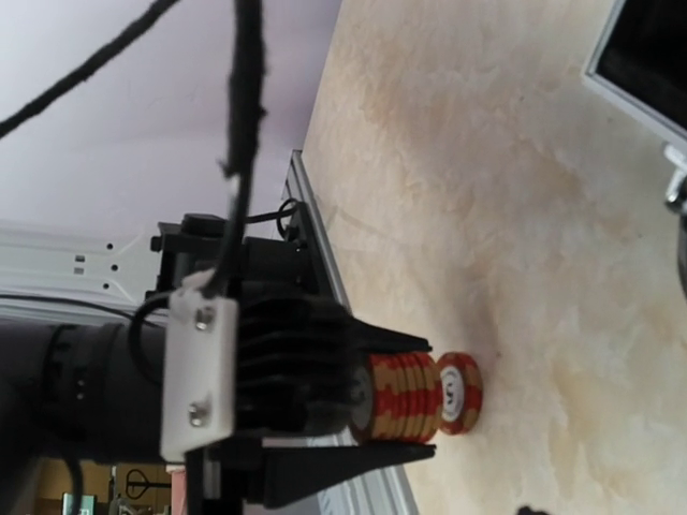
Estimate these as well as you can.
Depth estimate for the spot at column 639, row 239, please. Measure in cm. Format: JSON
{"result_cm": 16.2}
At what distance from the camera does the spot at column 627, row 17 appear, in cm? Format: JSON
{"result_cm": 13.4}
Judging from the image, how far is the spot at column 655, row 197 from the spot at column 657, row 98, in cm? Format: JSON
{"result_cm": 4.8}
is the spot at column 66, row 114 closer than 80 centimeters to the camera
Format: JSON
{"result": true}
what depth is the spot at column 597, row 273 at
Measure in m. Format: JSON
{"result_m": 0.179}
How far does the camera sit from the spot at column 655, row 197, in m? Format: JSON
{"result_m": 0.157}
